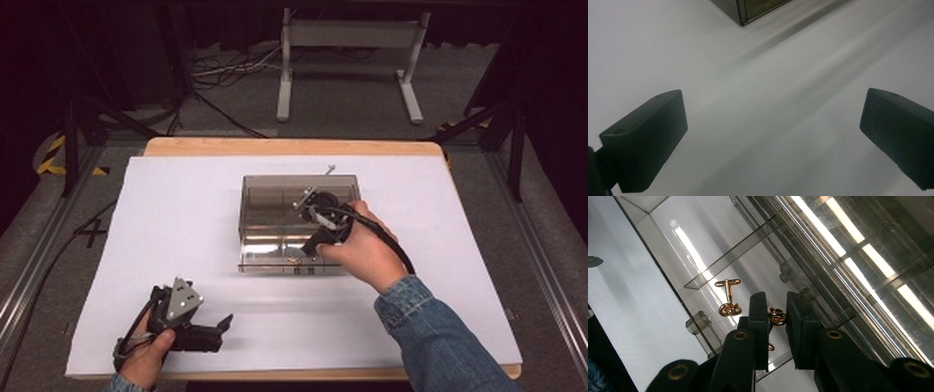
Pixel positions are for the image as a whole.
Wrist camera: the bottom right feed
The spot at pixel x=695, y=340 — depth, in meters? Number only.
0.197
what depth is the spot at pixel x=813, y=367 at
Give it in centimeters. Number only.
7.8
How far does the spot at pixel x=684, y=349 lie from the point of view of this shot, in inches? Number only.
7.8
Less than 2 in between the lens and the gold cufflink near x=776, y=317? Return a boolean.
False
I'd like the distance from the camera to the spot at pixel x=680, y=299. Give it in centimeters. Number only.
9.8
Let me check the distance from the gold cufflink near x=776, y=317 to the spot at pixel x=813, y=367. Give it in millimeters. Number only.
29
